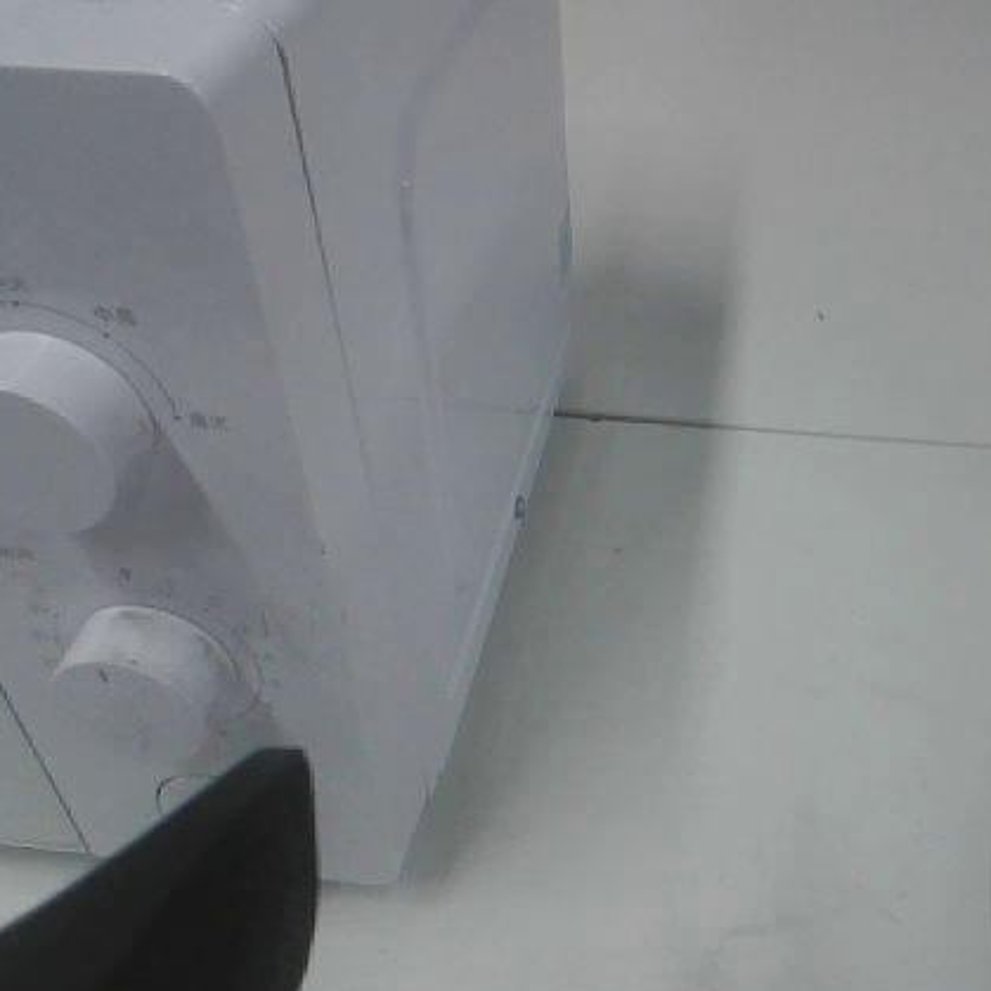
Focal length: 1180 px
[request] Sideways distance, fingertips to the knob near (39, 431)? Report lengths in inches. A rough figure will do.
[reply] left 4 inches
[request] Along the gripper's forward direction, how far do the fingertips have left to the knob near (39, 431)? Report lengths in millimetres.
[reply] about 111 millimetres
